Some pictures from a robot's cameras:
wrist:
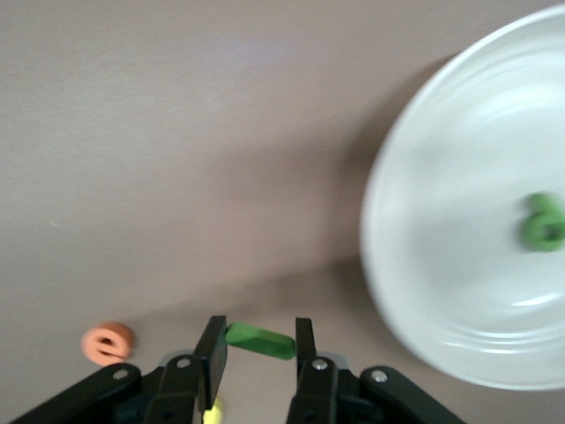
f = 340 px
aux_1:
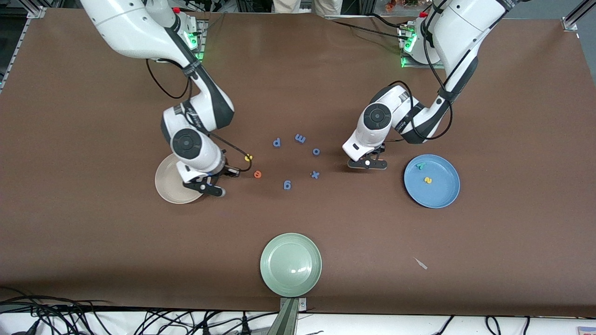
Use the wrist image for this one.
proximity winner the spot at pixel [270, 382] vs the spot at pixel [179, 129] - the spot at pixel [179, 129]
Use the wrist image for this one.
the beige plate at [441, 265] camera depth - 20cm
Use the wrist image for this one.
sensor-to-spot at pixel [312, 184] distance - 19cm
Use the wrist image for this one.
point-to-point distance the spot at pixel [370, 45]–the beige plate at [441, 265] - 13cm
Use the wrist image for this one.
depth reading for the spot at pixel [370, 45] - 17cm
